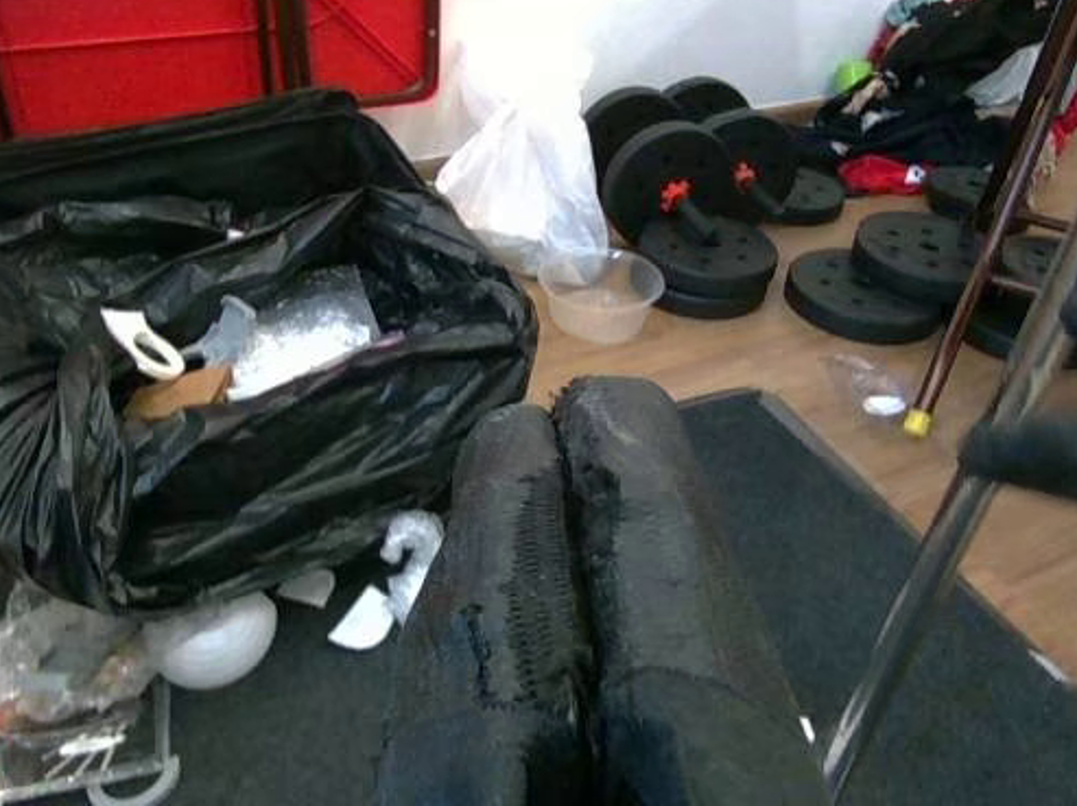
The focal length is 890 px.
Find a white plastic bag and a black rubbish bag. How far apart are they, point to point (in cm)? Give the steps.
White plastic bag: at (518, 182), depth ~ 126.7 cm
Black rubbish bag: at (132, 516), depth ~ 66.5 cm
Offset in the image plane ~ 43.5 cm
Depth offset = 126.7 - 66.5 = 60.2 cm
Straight-line distance = sqrt(offset in the image plane**2 + depth offset**2) = sqrt(43.5**2 + 60.2**2) = 74.3 cm
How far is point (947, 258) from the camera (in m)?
1.247
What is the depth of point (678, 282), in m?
1.205
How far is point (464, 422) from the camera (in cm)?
79.2
